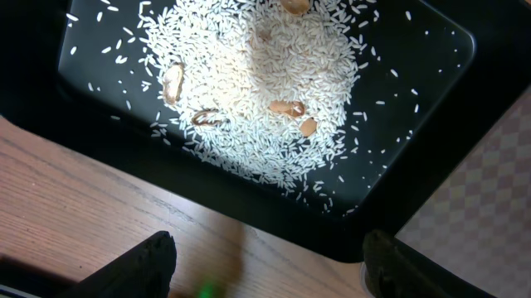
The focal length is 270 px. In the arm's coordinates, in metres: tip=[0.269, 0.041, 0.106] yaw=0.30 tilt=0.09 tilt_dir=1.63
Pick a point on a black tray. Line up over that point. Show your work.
Black tray: pixel (48, 104)
Where the gripper would land: (263, 139)
Offset right in the picture ≈ -0.145 m
Offset up in the picture ≈ 0.027 m
Picture right, in the arm's axes = (cos(yaw), sin(yaw)) = (cos(0.30), sin(0.30)) = (0.955, 0.296)
Picture up, in the arm's axes = (-sin(yaw), cos(yaw)) = (-0.296, 0.955)
Move = offset right × picture right + offset up × picture up = -0.145 × (0.955, 0.296) + 0.027 × (-0.296, 0.955) = (-0.146, -0.017) m
Target = tip + move = (0.269, 0.041) + (-0.146, -0.017) = (0.123, 0.024) m
Distance to move = √((-0.146)² + (-0.017)²) = 0.147 m
Lined up before the move (within 0.02 m)? 0.147 ≥ 0.02, so no
